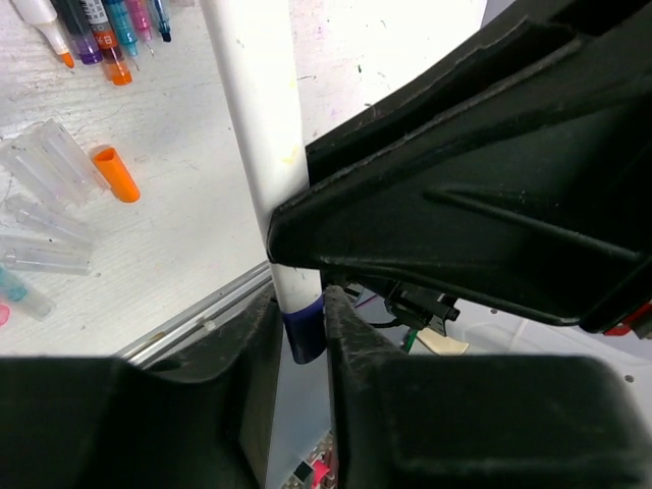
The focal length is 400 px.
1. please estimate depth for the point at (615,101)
6.5 centimetres
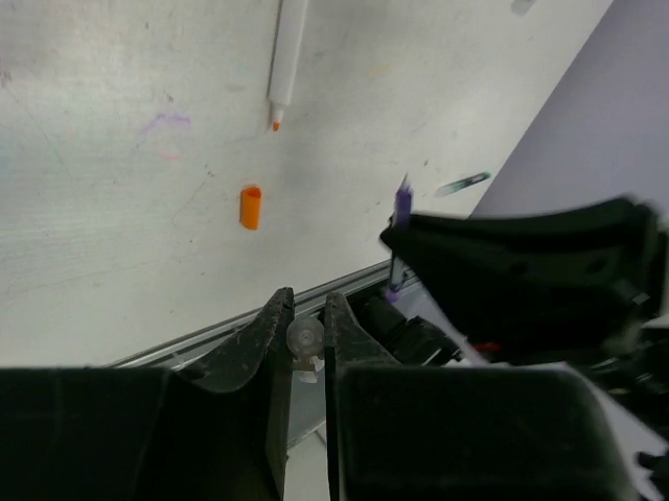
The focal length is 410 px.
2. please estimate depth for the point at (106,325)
26.7 centimetres
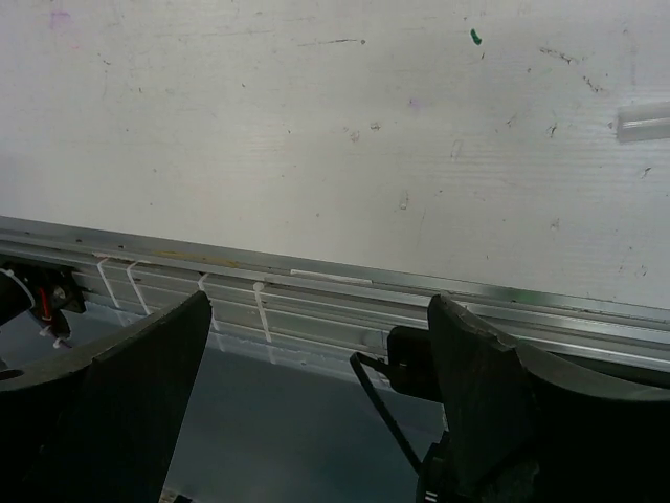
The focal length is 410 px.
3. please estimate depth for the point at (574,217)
23.6 centimetres
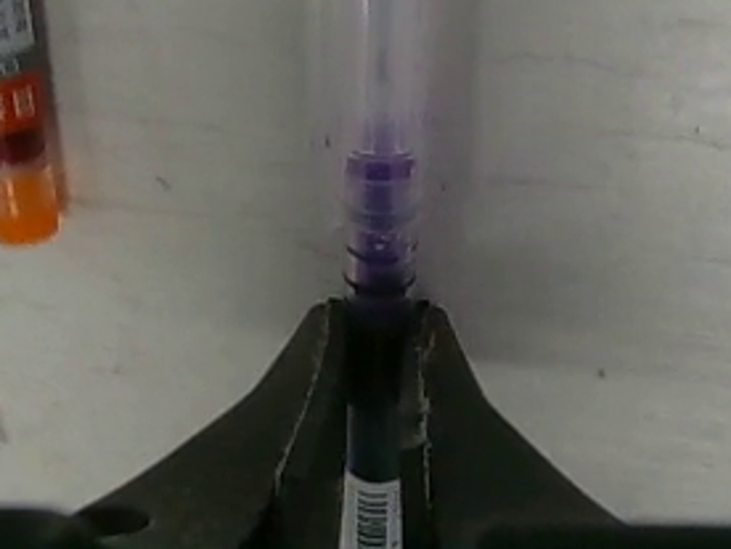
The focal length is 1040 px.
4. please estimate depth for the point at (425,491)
8.8 centimetres
